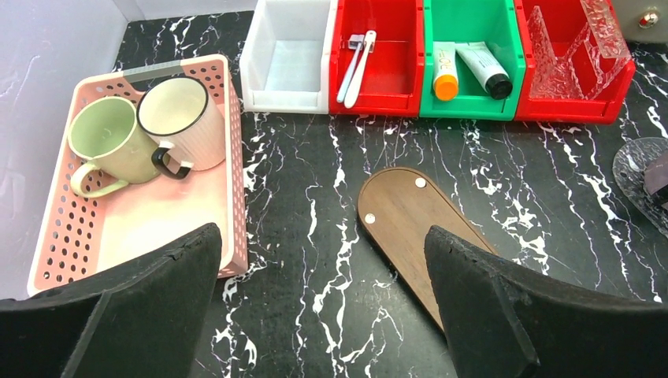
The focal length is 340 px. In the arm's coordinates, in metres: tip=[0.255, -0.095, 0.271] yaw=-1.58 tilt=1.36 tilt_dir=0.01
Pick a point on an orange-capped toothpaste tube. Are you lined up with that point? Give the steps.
Orange-capped toothpaste tube: at (446, 83)
Where the gripper would land if lowered vertically: (343, 314)
Gap right in the picture ≈ 0.133 m
Gap up in the picture ≈ 0.255 m
Picture right, in the arm's axes = (cos(yaw), sin(yaw)) = (cos(-1.58), sin(-1.58)) = (-0.009, -1.000)
Picture up, in the arm's axes = (-sin(yaw), cos(yaw)) = (1.000, -0.009)
Move = gap right × picture right + gap up × picture up = 0.133 × (-0.009, -1.000) + 0.255 × (1.000, -0.009) = (0.254, -0.135) m
Target = tip + move = (0.255, -0.095) + (0.254, -0.135) = (0.509, -0.230) m
Distance to move = √(0.254² + (-0.135)²) = 0.288 m
Lined up (within 0.02 m)? 0.288 ≥ 0.02, so no
